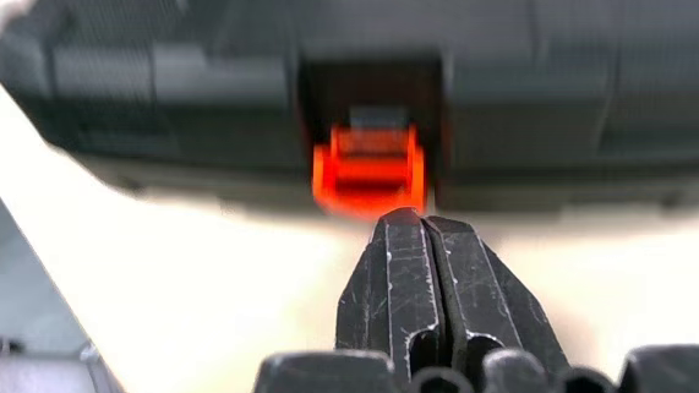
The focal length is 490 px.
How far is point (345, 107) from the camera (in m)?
0.128
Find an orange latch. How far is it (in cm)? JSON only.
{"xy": [369, 172], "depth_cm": 12.8}
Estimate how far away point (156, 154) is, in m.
0.146
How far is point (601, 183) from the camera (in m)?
0.133
